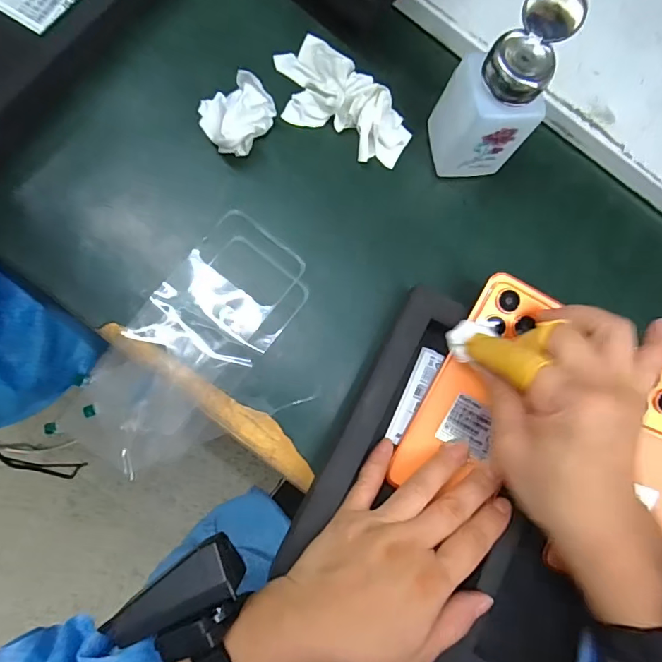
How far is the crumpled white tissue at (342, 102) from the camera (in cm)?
36.3
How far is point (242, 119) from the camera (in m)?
0.332
